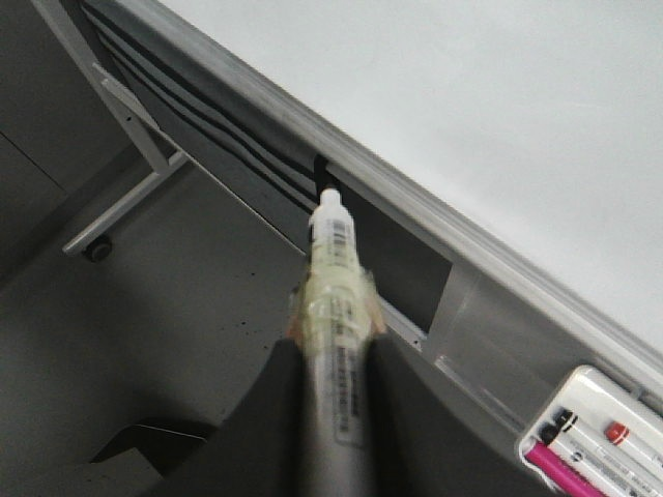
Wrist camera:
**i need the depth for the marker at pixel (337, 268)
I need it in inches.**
5.3 in.

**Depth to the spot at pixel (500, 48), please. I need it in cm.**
22.7 cm.

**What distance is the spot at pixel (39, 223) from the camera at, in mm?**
1196 mm.

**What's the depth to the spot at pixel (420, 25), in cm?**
24.7 cm.

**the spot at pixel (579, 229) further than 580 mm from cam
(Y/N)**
N.

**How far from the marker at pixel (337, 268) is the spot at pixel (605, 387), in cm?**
30.8 cm.

